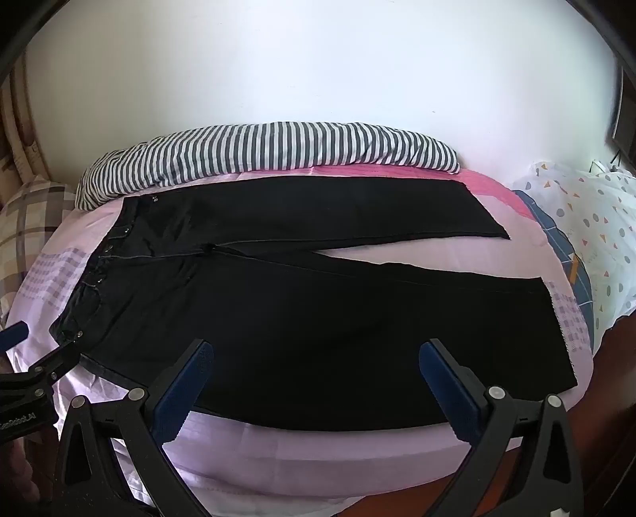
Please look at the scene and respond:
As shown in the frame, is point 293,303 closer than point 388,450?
No

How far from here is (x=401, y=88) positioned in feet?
1.502

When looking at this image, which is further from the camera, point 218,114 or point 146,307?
point 218,114

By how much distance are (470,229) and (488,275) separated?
112mm

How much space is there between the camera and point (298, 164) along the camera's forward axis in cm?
46.1

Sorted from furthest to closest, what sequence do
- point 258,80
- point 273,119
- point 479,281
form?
1. point 273,119
2. point 258,80
3. point 479,281

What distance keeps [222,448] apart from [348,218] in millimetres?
336

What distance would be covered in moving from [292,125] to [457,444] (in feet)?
1.970

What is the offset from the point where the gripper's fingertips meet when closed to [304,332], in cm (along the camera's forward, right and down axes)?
(10.6, -1.3, 2.3)

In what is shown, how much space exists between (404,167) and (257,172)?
0.318 meters

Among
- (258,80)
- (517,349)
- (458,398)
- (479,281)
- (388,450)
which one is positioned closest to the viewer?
(458,398)

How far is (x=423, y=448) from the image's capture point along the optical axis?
0.538 feet

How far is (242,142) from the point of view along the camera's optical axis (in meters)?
0.424

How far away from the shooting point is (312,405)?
7.49 inches

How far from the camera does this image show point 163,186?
17.32 inches

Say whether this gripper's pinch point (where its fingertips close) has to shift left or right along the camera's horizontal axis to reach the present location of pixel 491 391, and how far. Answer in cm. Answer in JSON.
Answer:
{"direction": "right", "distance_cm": 5.8}

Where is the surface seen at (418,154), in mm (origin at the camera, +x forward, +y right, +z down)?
(461, 222, -254)

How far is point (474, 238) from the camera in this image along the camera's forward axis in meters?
0.346

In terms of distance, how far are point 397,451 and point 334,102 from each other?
0.659m

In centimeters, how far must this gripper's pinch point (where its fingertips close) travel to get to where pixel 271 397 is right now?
10.8

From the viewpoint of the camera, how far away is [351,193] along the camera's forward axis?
413mm

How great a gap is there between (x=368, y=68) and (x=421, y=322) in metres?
0.566

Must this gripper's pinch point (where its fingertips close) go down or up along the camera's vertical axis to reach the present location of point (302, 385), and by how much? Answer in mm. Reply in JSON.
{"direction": "down", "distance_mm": 65}

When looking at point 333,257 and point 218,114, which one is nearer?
point 333,257

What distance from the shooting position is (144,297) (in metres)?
0.255

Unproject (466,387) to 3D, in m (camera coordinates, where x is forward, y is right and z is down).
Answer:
(0.067, 0.052, 0.040)

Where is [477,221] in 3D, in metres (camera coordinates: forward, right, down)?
(0.374, 0.295, -0.090)
